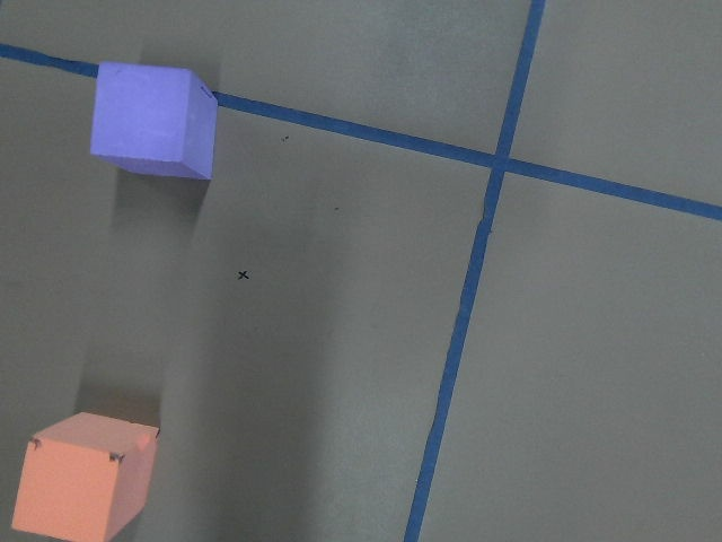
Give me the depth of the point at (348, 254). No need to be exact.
Estimated at 388mm.
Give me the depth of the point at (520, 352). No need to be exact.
Estimated at 386mm.
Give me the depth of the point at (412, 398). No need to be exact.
Estimated at 386mm.
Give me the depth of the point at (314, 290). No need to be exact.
Estimated at 388mm.
